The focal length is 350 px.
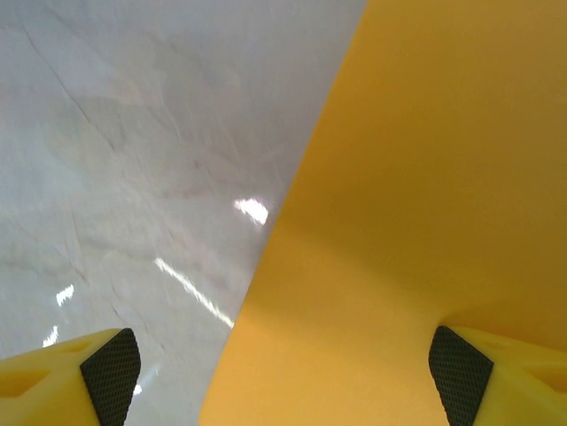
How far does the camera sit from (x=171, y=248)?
0.128m

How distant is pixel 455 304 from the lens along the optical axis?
0.088m

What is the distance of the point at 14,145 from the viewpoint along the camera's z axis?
0.155 metres

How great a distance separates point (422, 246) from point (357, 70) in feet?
0.152

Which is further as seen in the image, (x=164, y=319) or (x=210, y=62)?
(x=164, y=319)

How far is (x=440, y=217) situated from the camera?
3.31 inches

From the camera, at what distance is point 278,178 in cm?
10.1

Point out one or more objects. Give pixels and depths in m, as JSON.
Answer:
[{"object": "paper", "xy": [425, 177], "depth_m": 0.083}]

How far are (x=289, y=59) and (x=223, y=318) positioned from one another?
3.46 inches

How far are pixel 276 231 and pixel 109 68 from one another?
81mm

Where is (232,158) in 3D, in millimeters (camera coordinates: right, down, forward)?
(-14, -17, 106)

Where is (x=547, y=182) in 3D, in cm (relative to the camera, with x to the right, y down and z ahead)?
(5.7, -0.7, 7.3)

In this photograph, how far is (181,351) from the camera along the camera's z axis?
141 millimetres

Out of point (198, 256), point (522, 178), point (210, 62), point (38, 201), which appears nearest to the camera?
point (522, 178)

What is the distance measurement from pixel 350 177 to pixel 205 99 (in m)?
0.050

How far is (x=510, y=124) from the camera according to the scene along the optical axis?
0.073 metres

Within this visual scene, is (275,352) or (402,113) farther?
(275,352)

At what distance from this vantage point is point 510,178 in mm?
76
